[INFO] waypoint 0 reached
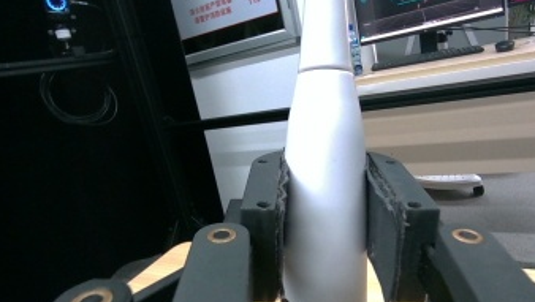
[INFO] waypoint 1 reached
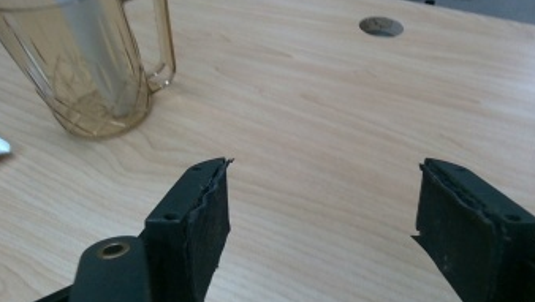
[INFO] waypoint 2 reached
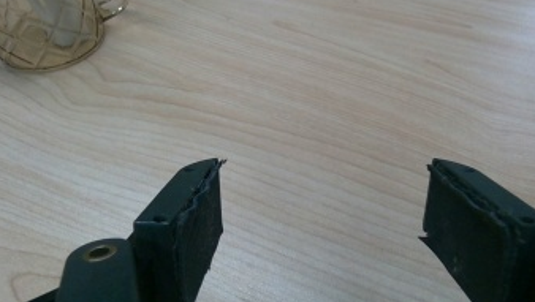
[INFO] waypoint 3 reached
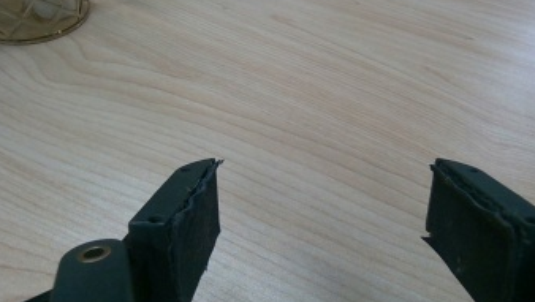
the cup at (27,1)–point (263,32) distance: 14 cm
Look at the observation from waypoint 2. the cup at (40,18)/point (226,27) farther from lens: Point (226,27)
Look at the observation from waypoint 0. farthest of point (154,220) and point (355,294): Point (154,220)
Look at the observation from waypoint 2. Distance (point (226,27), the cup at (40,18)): 12 cm
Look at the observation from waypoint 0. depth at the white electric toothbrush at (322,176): 9 cm
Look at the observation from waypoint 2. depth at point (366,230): 16 cm
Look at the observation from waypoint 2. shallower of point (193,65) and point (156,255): Point (156,255)
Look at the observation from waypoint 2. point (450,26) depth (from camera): 26 cm
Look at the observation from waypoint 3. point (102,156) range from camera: 17 cm
